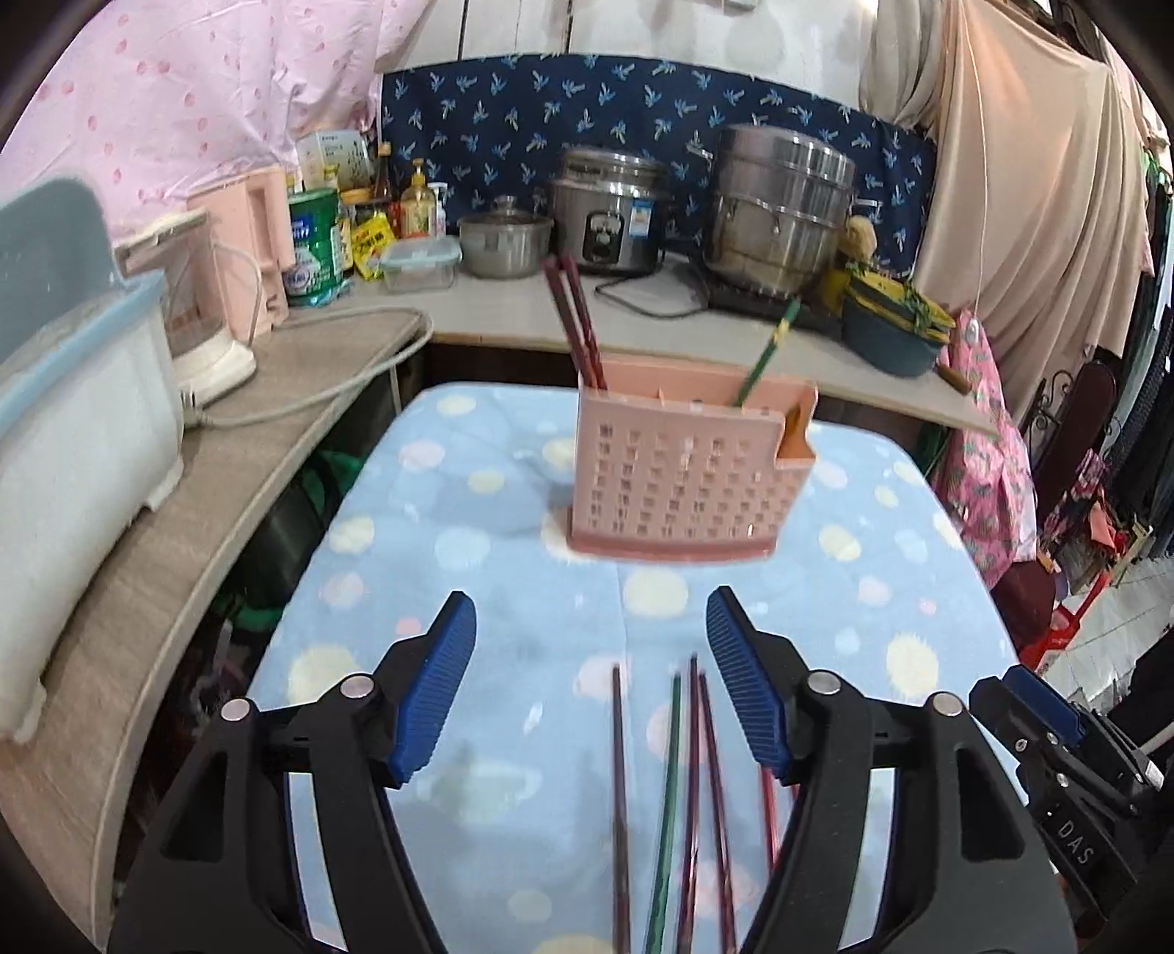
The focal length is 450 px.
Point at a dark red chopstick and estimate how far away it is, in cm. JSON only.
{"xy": [690, 853], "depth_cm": 18.9}
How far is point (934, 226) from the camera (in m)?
0.74
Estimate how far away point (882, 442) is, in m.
0.55
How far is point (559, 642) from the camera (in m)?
0.30
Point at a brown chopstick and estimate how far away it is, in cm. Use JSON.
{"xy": [706, 710], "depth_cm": 26.3}
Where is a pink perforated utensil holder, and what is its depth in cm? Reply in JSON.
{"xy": [682, 475], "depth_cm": 31.2}
